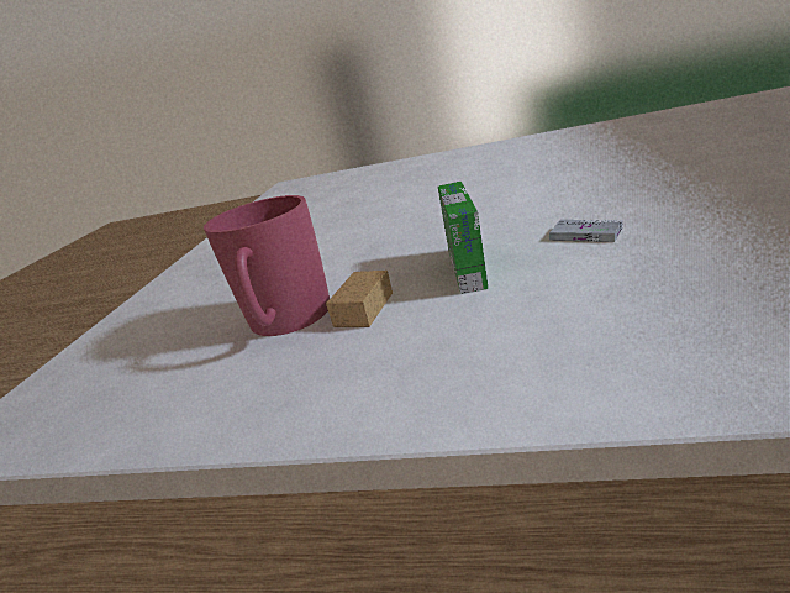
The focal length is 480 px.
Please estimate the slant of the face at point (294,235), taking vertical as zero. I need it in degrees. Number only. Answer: 2
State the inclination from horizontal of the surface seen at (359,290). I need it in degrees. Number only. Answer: 0
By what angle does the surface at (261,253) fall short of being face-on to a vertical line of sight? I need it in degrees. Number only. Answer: 88
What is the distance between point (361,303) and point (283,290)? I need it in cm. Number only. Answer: 7.4
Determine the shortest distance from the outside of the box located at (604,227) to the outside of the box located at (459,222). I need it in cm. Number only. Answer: 8.2
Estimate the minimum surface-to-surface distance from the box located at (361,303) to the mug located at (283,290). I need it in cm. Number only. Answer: 1.9
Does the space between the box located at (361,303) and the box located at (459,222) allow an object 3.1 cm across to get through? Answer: yes
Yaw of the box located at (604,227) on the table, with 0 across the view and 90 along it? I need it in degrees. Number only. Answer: 33
